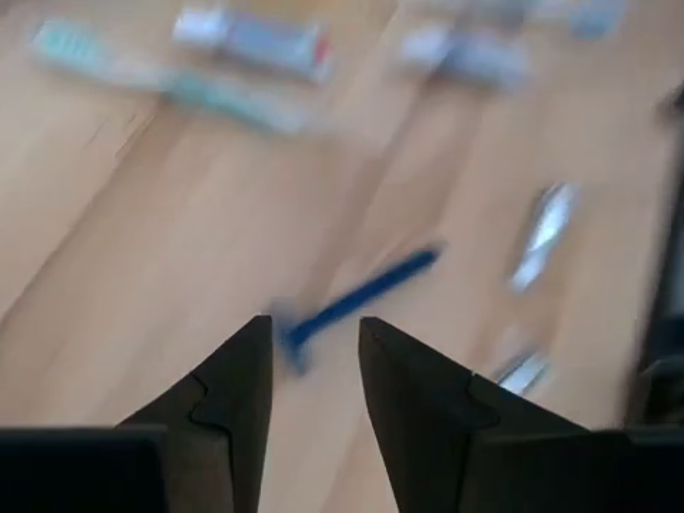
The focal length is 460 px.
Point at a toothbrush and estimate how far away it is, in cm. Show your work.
Pixel: (67, 47)
Opposite edges: (37, 34), (298, 132)
Apparent size = sqrt((298 - 37)^2 + (132 - 34)^2) = 279 px
Real size ≈ 16.1 cm
Distance from the camera = focal length * real size / apparent size = 460 * 16.1 / 279 = 26.5 cm
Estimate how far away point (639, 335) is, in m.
0.296
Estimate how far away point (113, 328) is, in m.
0.236
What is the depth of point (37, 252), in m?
0.239
